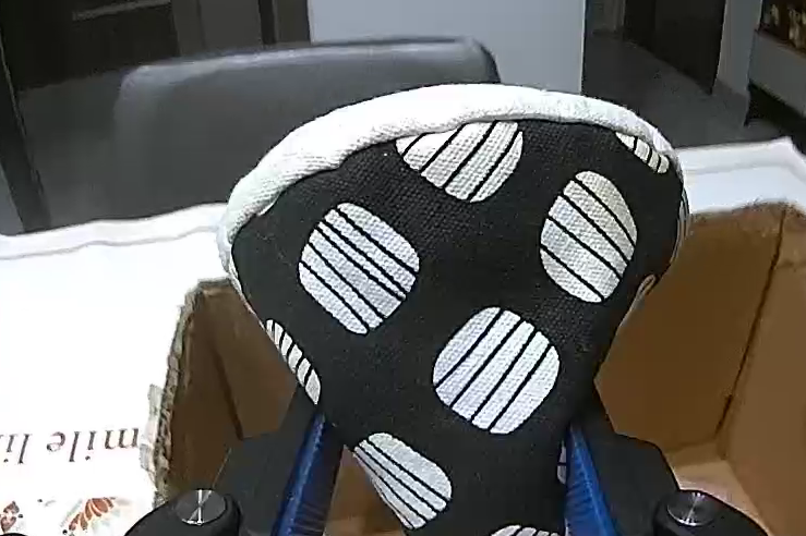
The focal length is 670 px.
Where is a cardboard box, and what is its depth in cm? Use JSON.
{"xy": [728, 369], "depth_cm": 28.6}
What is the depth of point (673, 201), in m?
0.10
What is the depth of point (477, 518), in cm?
9.3
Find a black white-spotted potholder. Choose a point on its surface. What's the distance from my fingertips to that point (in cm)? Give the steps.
Where the fingertips would meet: pixel (443, 388), depth ≈ 13.1 cm
Black white-spotted potholder: pixel (443, 256), depth ≈ 9.2 cm
Forward = object depth − fingertip depth = 9.2 − 13.1 = -3.9 cm
Right of the fingertips ≈ 0.0 cm
Down from the fingertips ≈ -2.9 cm
Distance = √(forward² + right² + down²) = √((-3.9)² + 0.0² + (-2.9)²) = 4.9 cm
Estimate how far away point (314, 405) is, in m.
0.10
